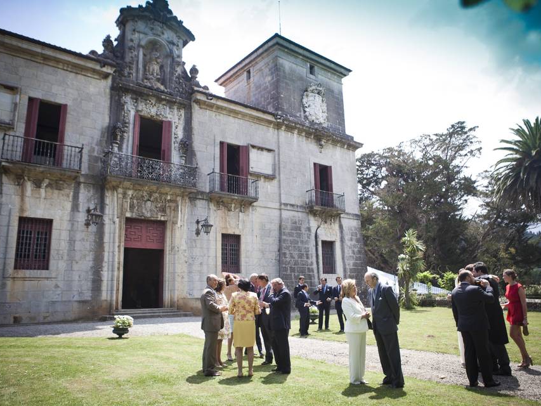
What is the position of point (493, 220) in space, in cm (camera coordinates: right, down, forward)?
(1851, 145, 3101)

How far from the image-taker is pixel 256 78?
2168 cm

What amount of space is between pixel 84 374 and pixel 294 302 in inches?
522

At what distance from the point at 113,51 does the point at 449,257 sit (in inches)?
1080

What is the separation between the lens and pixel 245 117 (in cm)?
1861

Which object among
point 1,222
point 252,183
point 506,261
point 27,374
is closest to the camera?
point 27,374

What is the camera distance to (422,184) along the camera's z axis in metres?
30.0

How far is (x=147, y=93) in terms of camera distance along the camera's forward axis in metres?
15.7

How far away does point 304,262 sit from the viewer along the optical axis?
18857mm

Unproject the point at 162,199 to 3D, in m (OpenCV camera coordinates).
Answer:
(-4.37, -0.14, 15.20)

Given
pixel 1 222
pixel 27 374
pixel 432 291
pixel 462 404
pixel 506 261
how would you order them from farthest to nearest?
pixel 506 261, pixel 432 291, pixel 1 222, pixel 27 374, pixel 462 404

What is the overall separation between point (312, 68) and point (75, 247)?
15924mm

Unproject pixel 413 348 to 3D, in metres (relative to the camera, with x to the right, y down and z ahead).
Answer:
(3.14, 3.19, 8.20)

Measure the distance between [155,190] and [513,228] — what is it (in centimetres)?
2964

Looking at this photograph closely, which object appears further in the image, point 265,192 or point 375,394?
point 265,192

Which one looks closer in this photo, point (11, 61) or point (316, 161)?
point (11, 61)

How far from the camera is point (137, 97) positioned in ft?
51.1

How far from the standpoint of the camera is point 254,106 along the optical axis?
1876 cm

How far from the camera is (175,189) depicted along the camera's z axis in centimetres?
1518

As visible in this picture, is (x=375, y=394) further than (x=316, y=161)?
No

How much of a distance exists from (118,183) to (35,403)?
415 inches

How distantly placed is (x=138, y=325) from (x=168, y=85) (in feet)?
33.0

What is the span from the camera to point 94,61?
571 inches
